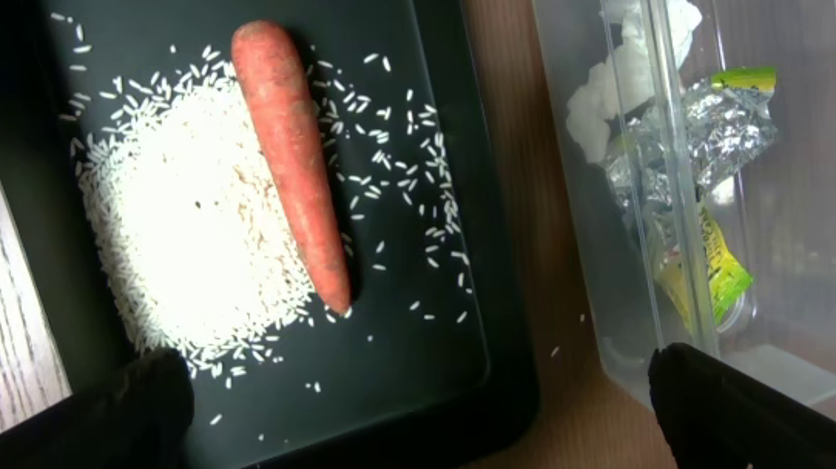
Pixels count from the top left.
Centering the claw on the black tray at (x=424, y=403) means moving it 0.5 centimeters right and 14.4 centimeters down.
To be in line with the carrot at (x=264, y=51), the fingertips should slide 6.5 centimeters left.
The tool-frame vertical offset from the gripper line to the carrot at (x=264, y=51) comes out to 3.4 centimeters up.
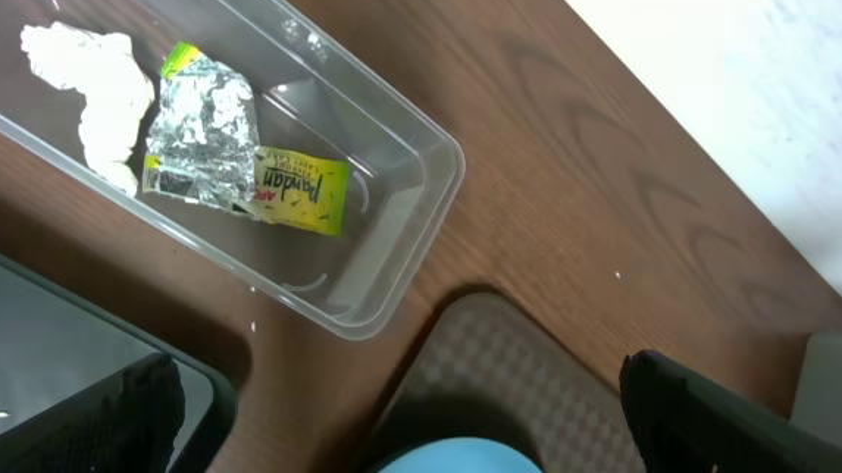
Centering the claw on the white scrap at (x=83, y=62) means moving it 18.2 centimeters left and 2.9 centimeters up.
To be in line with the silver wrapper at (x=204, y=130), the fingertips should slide 12.1 centimeters left.
